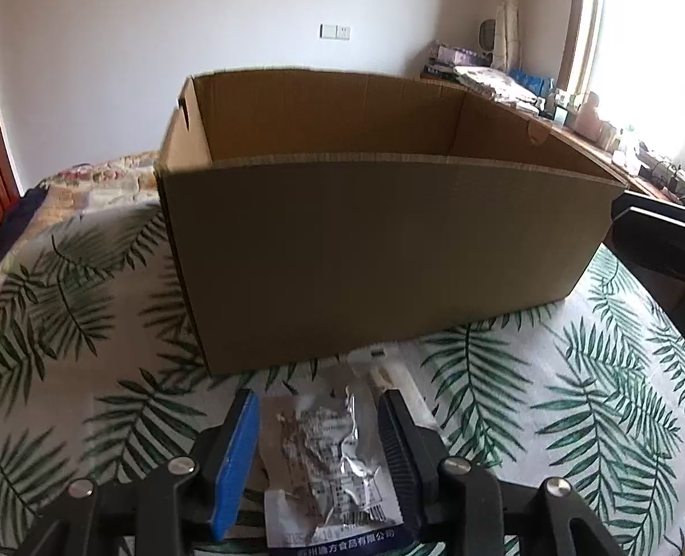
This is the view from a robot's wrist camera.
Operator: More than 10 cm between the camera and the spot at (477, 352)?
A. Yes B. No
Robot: A
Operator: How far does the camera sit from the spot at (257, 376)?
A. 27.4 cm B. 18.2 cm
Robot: B
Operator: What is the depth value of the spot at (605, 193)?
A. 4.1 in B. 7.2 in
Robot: B
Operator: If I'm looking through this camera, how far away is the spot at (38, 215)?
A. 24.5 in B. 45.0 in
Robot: A
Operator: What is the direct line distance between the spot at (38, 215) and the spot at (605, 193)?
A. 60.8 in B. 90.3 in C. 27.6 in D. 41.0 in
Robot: D
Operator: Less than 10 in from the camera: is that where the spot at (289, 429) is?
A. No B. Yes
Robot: B
